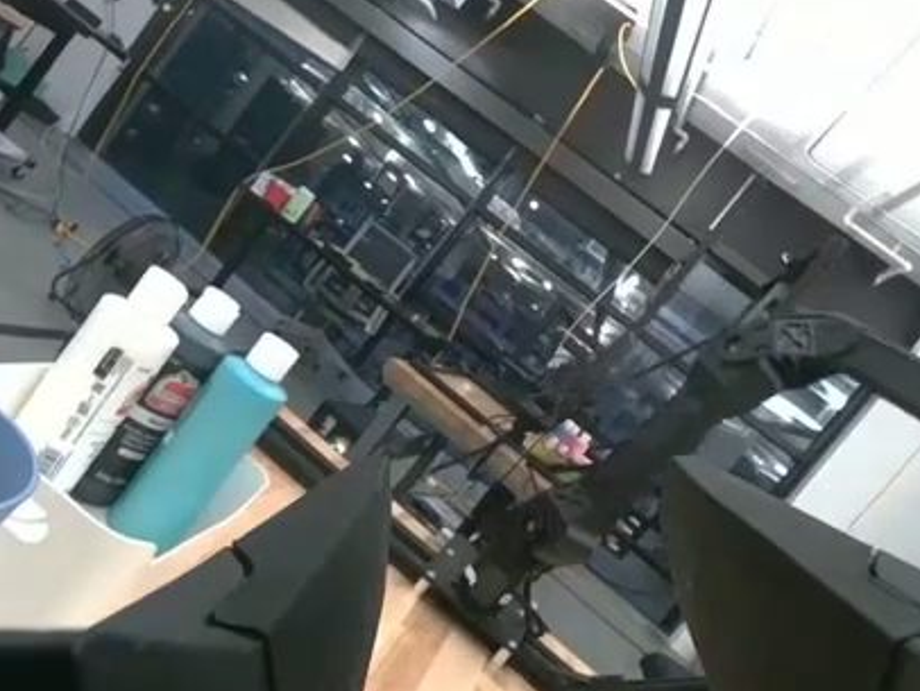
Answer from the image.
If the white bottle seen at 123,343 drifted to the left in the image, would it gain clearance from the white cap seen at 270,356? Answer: yes
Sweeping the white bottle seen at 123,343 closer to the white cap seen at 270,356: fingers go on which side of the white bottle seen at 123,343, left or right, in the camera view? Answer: left
